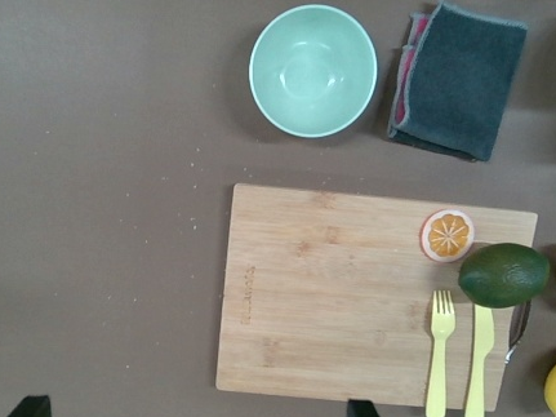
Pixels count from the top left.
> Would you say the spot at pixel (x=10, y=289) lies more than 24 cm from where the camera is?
Yes.
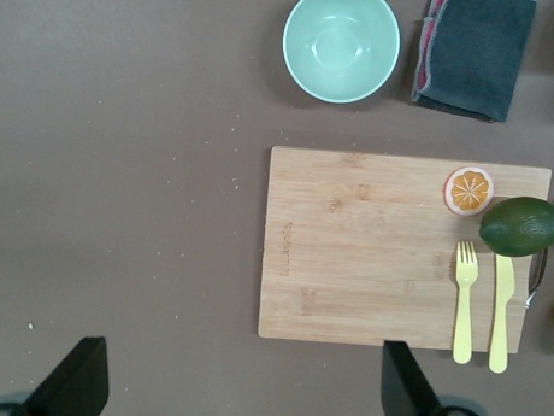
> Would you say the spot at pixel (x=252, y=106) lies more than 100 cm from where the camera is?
No.
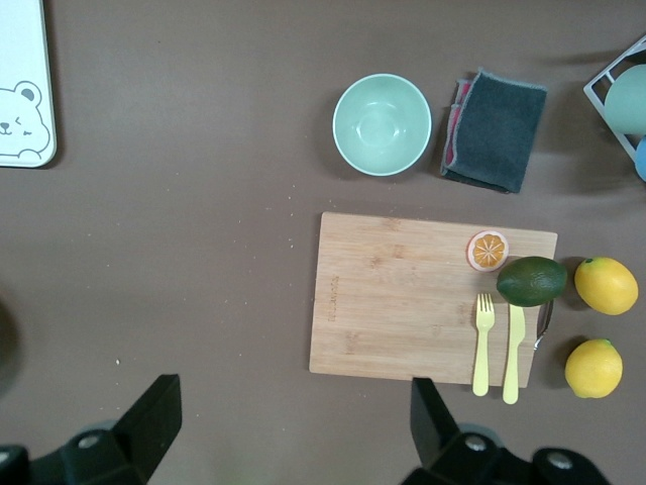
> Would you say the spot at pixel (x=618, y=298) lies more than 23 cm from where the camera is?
Yes.
